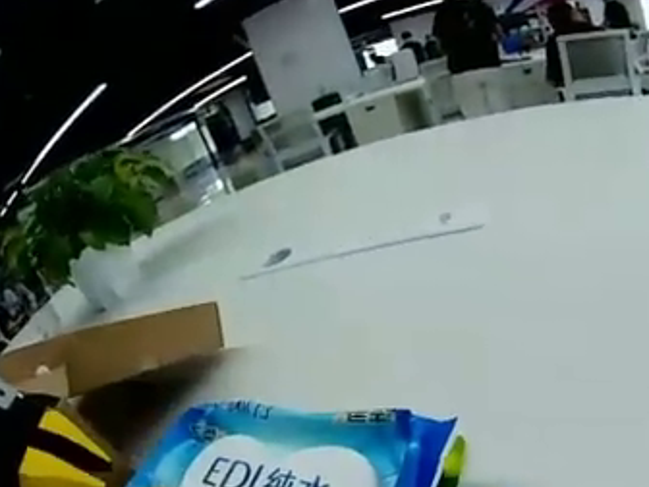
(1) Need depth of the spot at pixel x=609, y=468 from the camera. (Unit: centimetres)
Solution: It's about 11.9 centimetres away.
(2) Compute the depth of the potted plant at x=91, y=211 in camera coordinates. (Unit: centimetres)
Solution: The camera is 66.8 centimetres from the potted plant at x=91, y=211.
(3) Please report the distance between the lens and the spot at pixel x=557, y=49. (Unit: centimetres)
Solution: The camera is 194.9 centimetres from the spot at pixel x=557, y=49.
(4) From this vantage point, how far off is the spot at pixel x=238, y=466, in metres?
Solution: 0.175 metres from the camera.
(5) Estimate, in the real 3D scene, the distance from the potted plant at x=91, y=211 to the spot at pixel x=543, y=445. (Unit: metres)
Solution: Looks like 0.760 metres.
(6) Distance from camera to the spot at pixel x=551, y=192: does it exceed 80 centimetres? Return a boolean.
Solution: false
